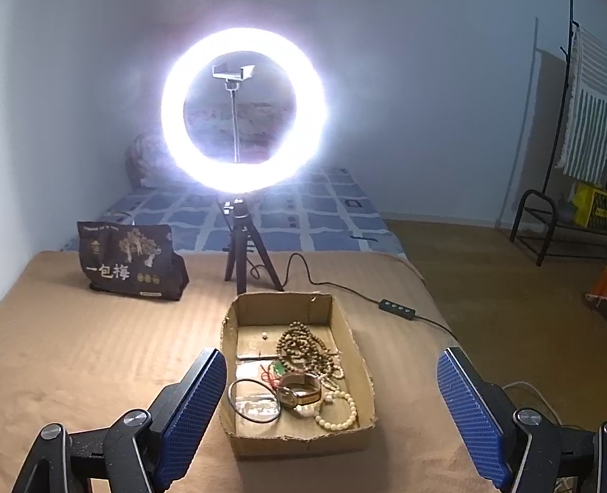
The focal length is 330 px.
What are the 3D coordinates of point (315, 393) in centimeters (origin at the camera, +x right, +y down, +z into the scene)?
(1.3, 18.4, 37.9)

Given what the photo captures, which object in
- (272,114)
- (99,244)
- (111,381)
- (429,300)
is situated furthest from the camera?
(272,114)

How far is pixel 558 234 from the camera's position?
1790 millimetres

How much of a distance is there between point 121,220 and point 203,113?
533 mm

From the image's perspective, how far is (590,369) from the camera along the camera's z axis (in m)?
0.78

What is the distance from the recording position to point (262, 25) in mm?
1404

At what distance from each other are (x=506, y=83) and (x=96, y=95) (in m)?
2.14

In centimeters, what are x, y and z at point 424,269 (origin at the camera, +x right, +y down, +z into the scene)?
(56.0, 10.6, 143.0)

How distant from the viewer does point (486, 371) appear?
85.8 cm

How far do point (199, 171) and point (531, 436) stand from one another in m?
0.54

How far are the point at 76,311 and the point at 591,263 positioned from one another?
2621 mm

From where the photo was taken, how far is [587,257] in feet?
5.35

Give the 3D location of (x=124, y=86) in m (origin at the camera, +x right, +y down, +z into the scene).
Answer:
(-0.731, -0.649, 1.053)

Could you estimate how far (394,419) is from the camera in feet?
1.23

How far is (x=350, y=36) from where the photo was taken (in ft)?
4.78

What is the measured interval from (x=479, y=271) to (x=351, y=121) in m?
1.04

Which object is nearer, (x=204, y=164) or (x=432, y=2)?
(x=204, y=164)

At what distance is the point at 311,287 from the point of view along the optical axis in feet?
2.16

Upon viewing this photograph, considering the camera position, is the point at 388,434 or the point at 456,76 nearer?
the point at 388,434

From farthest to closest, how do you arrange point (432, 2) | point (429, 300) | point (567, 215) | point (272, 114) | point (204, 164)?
point (567, 215)
point (432, 2)
point (272, 114)
point (429, 300)
point (204, 164)

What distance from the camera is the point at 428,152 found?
176.8cm

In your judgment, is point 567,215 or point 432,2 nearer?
point 432,2

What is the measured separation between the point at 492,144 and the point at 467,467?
1978 mm
